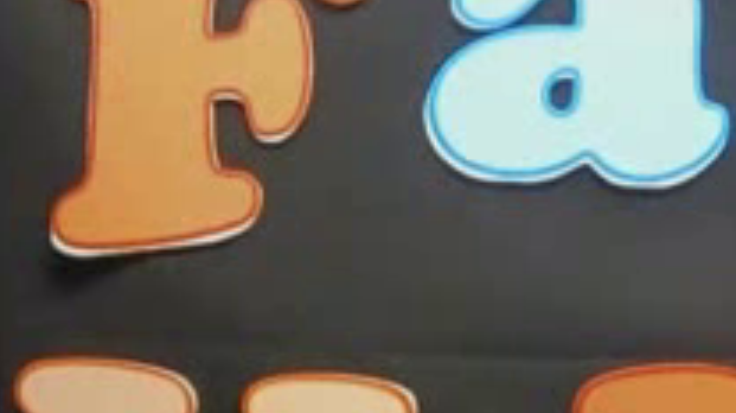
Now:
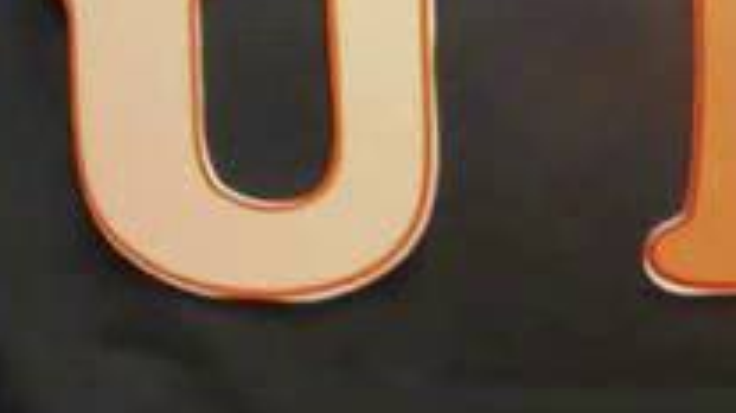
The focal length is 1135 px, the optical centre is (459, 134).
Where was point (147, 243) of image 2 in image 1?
out of view
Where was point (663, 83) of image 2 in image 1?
out of view
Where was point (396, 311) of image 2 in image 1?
out of view
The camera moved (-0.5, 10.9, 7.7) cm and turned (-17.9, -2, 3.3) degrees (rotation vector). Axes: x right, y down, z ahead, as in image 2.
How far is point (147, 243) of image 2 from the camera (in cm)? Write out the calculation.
Same point in image 1: out of view, so can't triangulate
Depth: about 74.4 cm
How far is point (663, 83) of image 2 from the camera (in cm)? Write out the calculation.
Same point in image 1: out of view, so can't triangulate
Depth: about 67.5 cm
